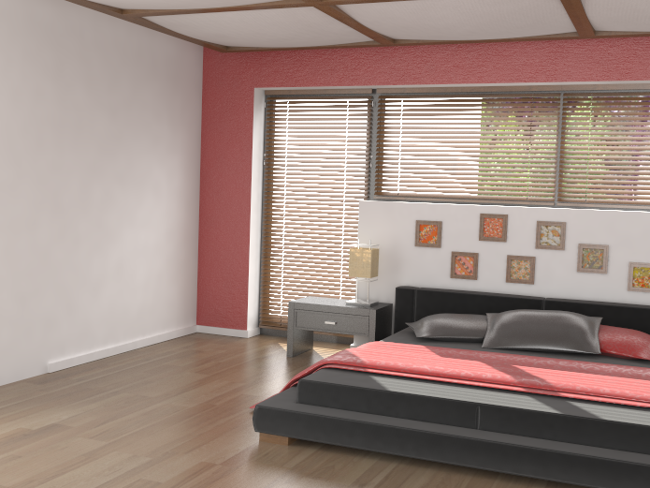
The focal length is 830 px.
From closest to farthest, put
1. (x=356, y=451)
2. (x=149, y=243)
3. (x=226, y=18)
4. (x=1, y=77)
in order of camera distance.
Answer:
(x=356, y=451) → (x=1, y=77) → (x=226, y=18) → (x=149, y=243)

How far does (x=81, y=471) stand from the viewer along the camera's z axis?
3632mm

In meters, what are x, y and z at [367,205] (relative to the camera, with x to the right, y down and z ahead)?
(0.33, -0.30, 6.47)

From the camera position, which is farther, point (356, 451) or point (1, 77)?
point (1, 77)

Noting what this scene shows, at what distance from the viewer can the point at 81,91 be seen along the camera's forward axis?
18.5 ft

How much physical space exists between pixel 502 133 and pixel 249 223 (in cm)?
219

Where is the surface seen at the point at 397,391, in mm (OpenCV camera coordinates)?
(351, 717, 4055)

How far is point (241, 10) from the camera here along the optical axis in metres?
5.13

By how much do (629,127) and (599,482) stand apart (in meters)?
3.23

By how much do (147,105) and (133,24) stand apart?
1.98ft

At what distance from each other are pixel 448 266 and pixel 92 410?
9.43ft

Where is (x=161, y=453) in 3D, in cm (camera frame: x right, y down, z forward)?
(-78, 100, 392)

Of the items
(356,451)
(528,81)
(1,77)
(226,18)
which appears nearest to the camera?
(356,451)

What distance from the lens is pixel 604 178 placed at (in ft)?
19.9

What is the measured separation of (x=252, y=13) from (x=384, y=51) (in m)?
1.56

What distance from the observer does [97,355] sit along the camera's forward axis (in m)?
5.93

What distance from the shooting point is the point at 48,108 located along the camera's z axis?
533 cm

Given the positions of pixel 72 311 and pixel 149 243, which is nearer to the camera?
pixel 72 311

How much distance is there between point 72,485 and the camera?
346 centimetres

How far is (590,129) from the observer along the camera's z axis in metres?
6.08

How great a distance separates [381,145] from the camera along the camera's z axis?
22.0 feet

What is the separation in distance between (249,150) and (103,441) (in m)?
3.41
